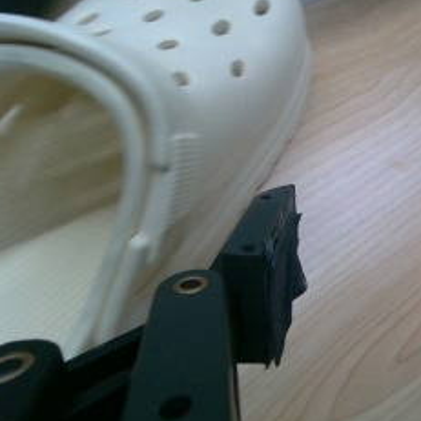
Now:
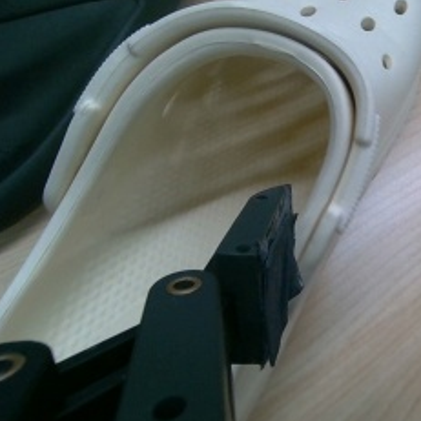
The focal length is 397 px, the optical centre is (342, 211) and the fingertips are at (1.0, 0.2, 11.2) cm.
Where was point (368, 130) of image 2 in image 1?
[161, 155]
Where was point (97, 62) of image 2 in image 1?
out of view
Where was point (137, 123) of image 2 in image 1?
out of view
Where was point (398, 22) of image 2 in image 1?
[258, 24]
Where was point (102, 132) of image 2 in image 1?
out of view
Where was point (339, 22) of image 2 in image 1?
[185, 27]
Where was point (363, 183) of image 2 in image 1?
[172, 208]
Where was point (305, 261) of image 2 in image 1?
[112, 299]
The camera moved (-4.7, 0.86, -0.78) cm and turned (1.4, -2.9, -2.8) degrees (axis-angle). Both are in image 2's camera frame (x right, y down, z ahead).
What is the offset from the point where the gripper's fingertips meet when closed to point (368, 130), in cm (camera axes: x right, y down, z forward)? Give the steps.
Match in image 1: (161, 155)
Lens distortion: small
Corrected for the turn = (161, 155) rotated by (-1.4, 2.9, 2.8) degrees = (188, 158)
Parallax in x = 188 - 368 = -180 px
Pixels from centre = 188 - 342 = -154 px
Depth = (focal length * move right - pixels from centre * move ahead) / parallax = (397 * (-4.7) - (-154) * (-0.78)) / (-180) = (-1865.9 - 120.12) / (-180) = -1986.02 / (-180) = 11.0 cm
Right of the camera = (x - centre x) * depth / focal length = (368 - 342) * 11.0 / 397 = 0.7 cm
Down from the camera = (y - centre y) * depth / focal length = (130 - 211) * 11.0 / 397 = -2.2 cm
From the fingertips = (right, down, depth) - fingertips = (0.7, -2.2, 11.0) - (1.0, 0.2, 11.2) = (-0.3, -2.4, -0.2) cm
Is that point where the fingertips would close? no
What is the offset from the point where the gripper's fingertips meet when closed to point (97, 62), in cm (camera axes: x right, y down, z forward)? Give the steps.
Match in image 1: out of view, so can't triangulate
Depth ≈ 18.6 cm
Right of the camera = (x - centre x) * depth / focal length = (97 - 342) * 18.6 / 397 = -11.5 cm
Down from the camera = (y - centre y) * depth / focal length = (62 - 211) * 18.6 / 397 = -7.0 cm
From the fingertips = (right, down, depth) - fingertips = (-11.5, -7.0, 18.6) - (1.0, 0.2, 11.2) = (-12.5, -7.2, 7.4) cm
Is that point where the fingertips would close? no
